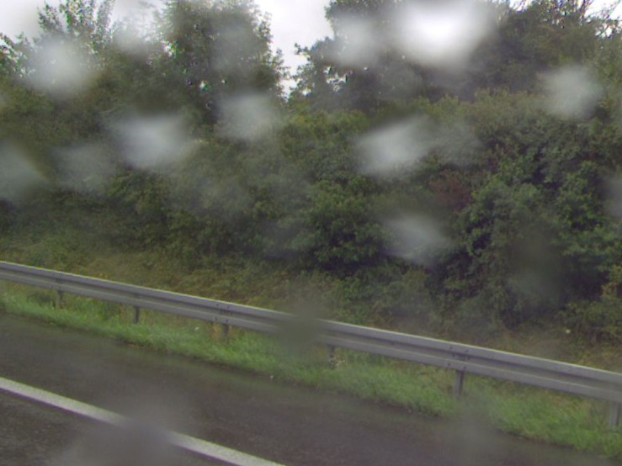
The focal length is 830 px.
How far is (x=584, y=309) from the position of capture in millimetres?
12371

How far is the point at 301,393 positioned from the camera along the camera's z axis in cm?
1064

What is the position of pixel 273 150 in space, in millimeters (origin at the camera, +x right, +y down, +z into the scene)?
(-680, -1571, 17041)

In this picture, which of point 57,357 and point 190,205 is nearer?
point 57,357

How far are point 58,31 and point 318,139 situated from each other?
11653 millimetres

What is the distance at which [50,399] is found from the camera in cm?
2100

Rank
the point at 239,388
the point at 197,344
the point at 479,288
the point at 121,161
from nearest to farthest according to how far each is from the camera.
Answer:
the point at 239,388 → the point at 197,344 → the point at 479,288 → the point at 121,161

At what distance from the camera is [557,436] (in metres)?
8.47

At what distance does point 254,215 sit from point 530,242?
17.9ft

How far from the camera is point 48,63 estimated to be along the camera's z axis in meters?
27.0

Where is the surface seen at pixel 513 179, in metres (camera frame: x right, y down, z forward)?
(3.43, -0.88, 13.82)

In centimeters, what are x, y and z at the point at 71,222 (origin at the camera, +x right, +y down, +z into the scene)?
(-587, -22, 2220)

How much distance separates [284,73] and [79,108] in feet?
17.0

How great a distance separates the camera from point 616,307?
1183cm

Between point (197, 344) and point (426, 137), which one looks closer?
point (197, 344)

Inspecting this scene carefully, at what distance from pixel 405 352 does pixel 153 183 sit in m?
11.0

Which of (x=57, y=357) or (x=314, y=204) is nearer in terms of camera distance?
(x=57, y=357)

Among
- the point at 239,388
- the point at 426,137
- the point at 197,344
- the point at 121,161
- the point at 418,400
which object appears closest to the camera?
the point at 418,400

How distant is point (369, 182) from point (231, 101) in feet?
18.8

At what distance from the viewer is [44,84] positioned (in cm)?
2290

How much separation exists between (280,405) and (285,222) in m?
5.40

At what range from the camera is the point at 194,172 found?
59.5 feet

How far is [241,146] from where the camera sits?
1822 cm
